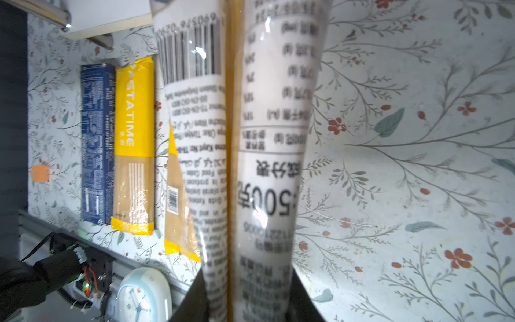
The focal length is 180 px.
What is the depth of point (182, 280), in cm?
29.9
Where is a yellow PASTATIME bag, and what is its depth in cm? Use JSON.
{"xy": [133, 211], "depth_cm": 30.2}
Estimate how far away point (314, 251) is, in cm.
22.1
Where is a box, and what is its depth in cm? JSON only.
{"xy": [97, 74], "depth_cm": 31.0}
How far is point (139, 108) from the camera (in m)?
0.29
